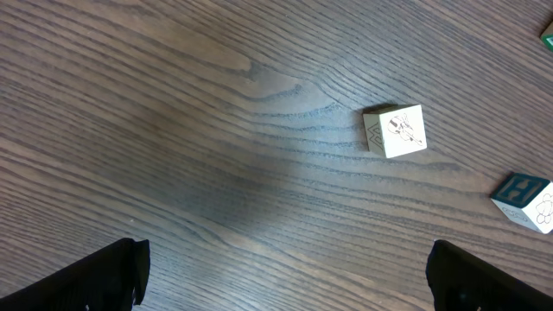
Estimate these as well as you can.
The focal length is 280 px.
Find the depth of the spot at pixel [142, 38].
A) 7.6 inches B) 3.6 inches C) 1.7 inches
A) 7.6 inches
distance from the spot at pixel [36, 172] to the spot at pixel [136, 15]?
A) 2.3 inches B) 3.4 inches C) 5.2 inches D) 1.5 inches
C) 5.2 inches
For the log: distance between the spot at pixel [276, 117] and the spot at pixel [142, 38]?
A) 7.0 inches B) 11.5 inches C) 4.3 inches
C) 4.3 inches
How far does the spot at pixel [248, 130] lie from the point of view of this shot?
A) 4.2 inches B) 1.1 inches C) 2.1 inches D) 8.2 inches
D) 8.2 inches
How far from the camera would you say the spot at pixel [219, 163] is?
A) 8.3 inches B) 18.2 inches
A) 8.3 inches
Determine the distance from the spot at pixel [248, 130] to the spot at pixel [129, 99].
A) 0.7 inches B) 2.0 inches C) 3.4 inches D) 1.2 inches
C) 3.4 inches
